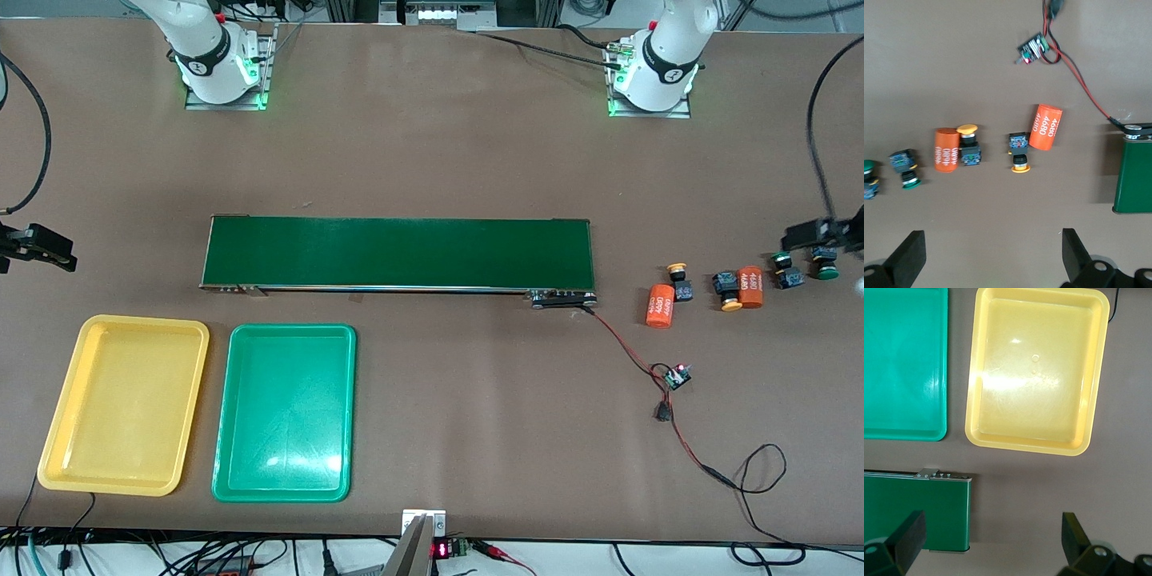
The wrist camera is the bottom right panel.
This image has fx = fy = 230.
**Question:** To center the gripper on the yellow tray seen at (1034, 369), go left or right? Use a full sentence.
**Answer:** For alignment with the yellow tray seen at (1034, 369), the direction of travel is right.

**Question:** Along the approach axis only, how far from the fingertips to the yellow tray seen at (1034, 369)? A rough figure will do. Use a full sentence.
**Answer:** Counting only the direction the gripper points, the yellow tray seen at (1034, 369) is ahead of the jaw tips by 35 cm.

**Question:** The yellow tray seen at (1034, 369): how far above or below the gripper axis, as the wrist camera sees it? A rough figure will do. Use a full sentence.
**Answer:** To line the gripper up with the yellow tray seen at (1034, 369) in its own frame, it must move 16 cm up.

